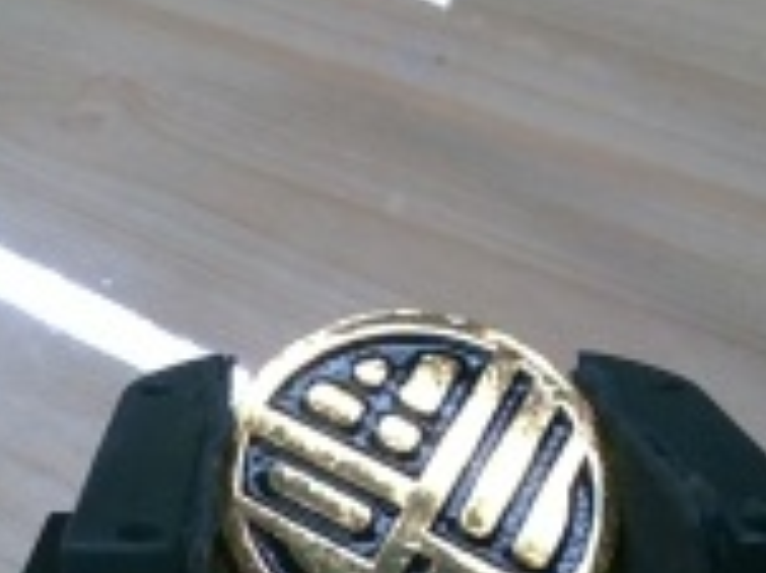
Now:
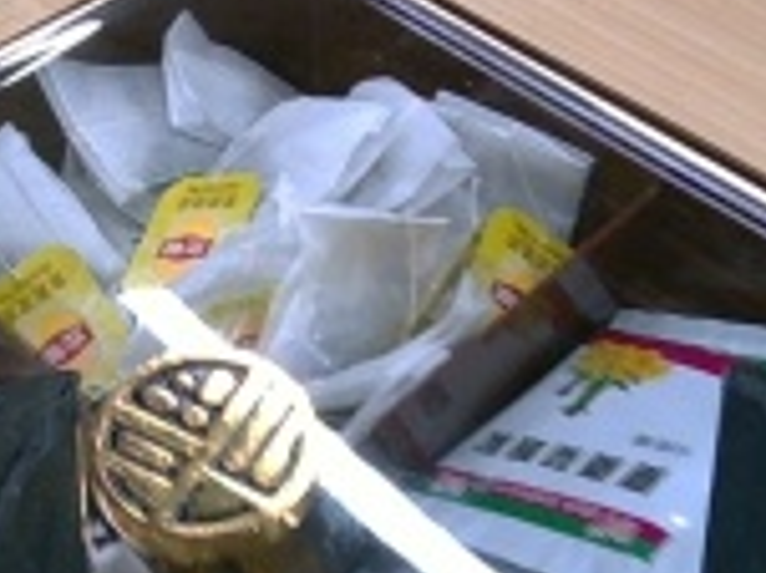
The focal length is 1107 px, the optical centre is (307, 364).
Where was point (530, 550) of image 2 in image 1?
out of view
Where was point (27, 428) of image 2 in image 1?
on the gripper
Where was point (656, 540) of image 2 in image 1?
out of view
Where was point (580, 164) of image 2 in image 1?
out of view
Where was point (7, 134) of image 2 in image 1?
out of view
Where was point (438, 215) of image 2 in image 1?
out of view
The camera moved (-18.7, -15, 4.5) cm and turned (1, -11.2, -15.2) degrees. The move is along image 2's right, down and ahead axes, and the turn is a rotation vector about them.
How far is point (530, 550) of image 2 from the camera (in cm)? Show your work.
Match in image 1: out of view, so can't triangulate
Depth ~ 18.9 cm
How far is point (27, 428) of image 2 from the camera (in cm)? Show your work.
Match in image 1: it moves with the camera, so can't triangulate
Depth ~ 8.9 cm
